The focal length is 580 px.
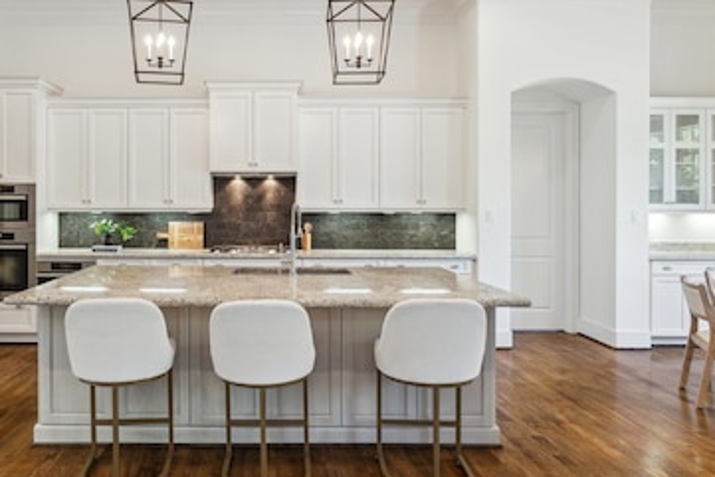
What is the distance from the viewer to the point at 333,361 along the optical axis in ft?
11.7

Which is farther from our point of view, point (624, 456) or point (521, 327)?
point (521, 327)

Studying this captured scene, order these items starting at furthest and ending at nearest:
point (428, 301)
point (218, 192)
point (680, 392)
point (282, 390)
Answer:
point (218, 192) > point (680, 392) > point (282, 390) > point (428, 301)

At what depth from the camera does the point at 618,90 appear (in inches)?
241

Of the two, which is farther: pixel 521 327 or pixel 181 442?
pixel 521 327

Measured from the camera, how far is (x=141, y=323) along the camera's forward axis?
2725mm

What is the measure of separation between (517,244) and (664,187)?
1.52 m

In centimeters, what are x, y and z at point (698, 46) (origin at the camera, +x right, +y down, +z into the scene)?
(366, -214, 707)

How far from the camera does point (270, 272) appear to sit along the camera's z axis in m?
4.06

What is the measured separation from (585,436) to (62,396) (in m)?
3.28

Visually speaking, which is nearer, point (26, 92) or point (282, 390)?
point (282, 390)

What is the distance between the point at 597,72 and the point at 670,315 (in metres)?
2.53

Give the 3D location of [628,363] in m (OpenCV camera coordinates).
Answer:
(2.39, 1.12, 5.85)

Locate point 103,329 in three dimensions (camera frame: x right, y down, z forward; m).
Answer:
(-1.26, 0.45, 2.70)

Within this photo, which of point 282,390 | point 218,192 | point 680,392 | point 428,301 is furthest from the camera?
point 218,192

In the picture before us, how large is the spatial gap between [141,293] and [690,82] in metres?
6.56

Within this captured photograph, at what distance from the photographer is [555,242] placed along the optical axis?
23.1 feet

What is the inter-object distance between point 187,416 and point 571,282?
16.1 ft

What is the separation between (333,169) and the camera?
606 centimetres

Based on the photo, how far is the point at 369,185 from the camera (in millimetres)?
6148

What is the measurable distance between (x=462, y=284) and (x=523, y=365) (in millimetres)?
2185

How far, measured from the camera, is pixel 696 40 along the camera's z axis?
7056mm

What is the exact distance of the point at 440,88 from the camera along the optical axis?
6574mm
